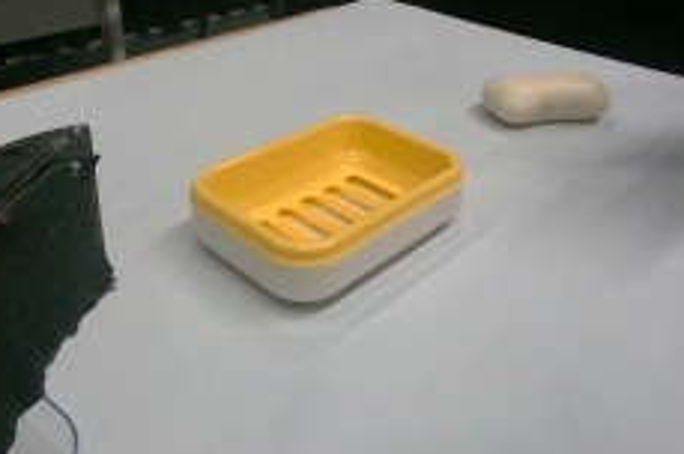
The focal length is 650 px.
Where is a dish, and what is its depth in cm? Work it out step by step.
Location: (327, 201)
Opposite edges: (218, 254), (452, 155)
Size in pixels = sqrt((452 - 218)**2 + (254 - 155)**2) = 254 px
Physical size ~ 13.5 cm
Depth = focal length * physical size / size in pixels = 650 * 13.5 / 254 = 34.5 cm
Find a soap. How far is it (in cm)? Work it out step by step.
Location: (545, 97)
Opposite edges: (482, 100), (610, 100)
Size in pixels = 610 - 482 = 128 px
Physical size ~ 9.6 cm
Depth = focal length * physical size / size in pixels = 650 * 9.6 / 128 = 48.8 cm
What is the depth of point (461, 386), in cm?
25.9
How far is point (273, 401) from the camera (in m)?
0.249
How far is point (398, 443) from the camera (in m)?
0.234
